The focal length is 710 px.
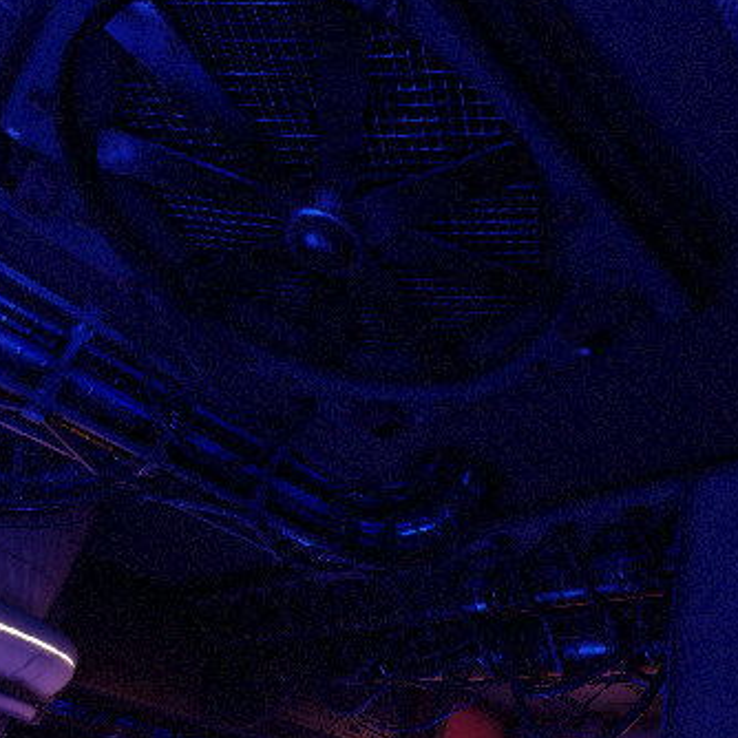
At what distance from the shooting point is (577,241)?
6.02 metres

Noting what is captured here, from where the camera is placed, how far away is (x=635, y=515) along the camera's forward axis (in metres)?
10.6

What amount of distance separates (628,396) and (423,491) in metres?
3.39

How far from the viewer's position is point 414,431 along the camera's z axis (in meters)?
11.5

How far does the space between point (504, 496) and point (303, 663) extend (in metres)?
10.5

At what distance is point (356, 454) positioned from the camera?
12.7 meters

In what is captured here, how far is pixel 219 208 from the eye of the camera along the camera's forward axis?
26.1 feet

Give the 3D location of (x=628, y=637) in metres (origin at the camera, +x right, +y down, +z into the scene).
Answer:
(4.70, 4.85, 11.68)

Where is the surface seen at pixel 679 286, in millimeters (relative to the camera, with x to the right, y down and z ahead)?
(2749, -738, 6086)

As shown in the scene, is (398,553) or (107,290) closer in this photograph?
(398,553)

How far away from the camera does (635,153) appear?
6128 millimetres

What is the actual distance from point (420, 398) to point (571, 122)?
3890mm

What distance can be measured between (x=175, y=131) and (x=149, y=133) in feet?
1.03

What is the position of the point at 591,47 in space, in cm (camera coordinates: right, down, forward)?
(185, -256, 605)

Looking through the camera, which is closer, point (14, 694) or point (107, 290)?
point (107, 290)

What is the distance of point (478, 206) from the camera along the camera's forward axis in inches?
269

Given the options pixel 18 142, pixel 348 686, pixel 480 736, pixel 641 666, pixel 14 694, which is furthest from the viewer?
pixel 480 736

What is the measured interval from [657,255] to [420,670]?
13.2 metres

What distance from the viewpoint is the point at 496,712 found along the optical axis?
27.5 m

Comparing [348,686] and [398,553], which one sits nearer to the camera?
[398,553]

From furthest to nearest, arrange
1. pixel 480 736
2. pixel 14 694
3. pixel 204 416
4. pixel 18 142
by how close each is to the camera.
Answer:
pixel 480 736, pixel 14 694, pixel 204 416, pixel 18 142

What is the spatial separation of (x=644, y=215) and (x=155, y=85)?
4334 millimetres

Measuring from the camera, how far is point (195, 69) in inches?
248
